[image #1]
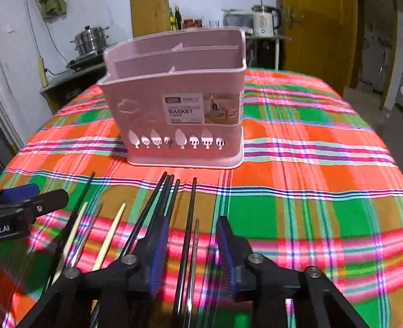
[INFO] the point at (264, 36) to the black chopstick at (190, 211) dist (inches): 53.6
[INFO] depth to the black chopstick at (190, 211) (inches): 7.0
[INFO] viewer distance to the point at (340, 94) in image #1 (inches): 62.4
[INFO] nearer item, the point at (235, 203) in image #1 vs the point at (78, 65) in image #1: point at (235, 203) in image #1
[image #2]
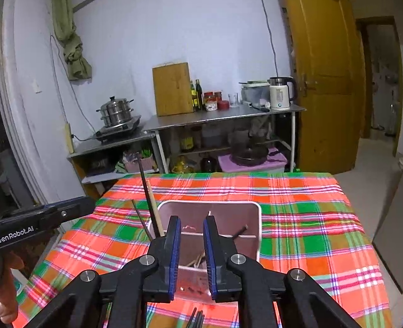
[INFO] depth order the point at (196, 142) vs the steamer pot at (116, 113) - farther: point at (196, 142)
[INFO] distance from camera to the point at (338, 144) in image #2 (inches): 60.7
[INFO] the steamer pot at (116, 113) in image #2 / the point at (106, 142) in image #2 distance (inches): 9.4
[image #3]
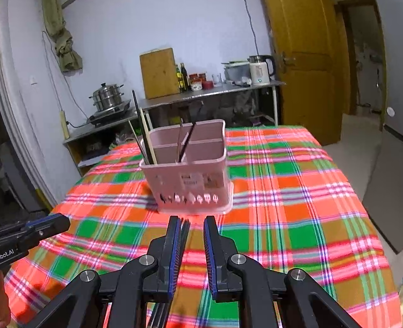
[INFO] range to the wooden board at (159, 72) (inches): 62.6
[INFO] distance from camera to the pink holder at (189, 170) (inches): 12.0
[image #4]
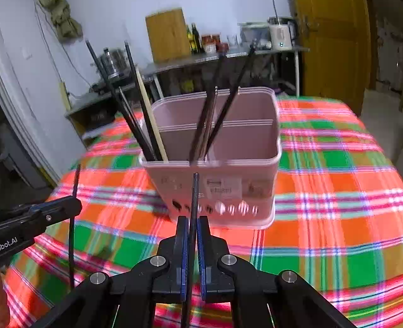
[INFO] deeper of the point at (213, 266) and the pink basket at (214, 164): pink basket at (214, 164)
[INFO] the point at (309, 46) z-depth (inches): 44.1
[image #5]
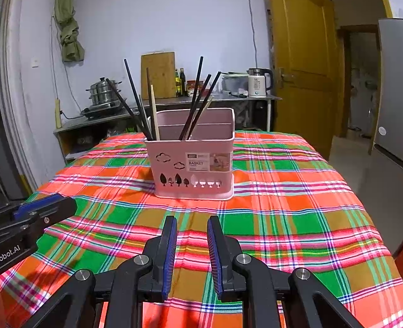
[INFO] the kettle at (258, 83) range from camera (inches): 54.5
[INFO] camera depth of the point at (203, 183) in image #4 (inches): 7.9
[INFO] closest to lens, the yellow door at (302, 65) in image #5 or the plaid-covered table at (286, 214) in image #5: plaid-covered table
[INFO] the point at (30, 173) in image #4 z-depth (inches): 56.1
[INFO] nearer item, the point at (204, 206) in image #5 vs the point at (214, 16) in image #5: point at (204, 206) in image #5
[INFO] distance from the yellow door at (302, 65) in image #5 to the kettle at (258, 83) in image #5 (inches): 22.3
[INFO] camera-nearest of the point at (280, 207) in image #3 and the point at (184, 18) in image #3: point at (280, 207) in image #3
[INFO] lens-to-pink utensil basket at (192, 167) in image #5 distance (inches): 12.5
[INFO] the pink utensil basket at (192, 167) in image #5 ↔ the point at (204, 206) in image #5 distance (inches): 2.7
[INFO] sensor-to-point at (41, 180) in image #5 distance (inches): 43.4
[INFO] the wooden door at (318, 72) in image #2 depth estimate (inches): 49.3
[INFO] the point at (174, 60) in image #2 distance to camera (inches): 59.1
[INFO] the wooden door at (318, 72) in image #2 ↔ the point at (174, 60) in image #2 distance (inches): 48.1
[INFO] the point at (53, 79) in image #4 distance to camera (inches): 40.5
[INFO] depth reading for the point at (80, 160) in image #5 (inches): 20.2
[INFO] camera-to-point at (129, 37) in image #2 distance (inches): 53.7
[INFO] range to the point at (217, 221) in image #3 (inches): 12.9
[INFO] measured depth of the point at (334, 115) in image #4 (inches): 15.2
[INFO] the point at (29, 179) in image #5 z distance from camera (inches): 40.3
